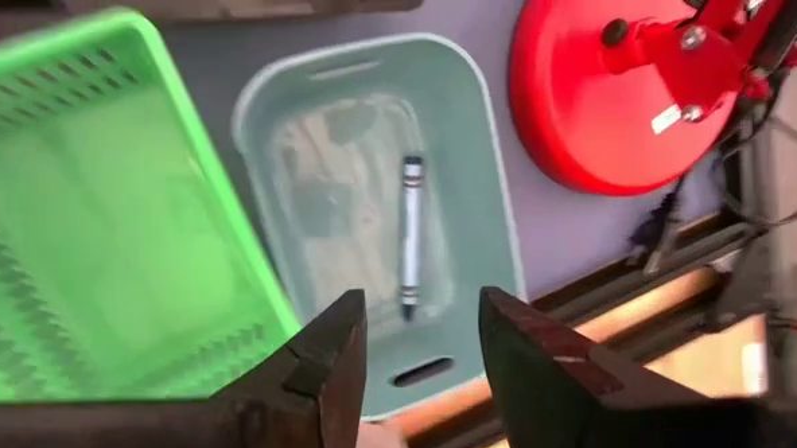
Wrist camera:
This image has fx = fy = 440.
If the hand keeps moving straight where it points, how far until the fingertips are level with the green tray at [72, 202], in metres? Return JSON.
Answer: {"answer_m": 0.096}
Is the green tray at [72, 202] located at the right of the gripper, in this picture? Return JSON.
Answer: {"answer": false}
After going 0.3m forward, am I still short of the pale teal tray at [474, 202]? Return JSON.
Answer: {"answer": false}
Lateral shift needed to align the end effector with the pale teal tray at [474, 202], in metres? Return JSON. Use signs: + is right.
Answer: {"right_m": 0.036}
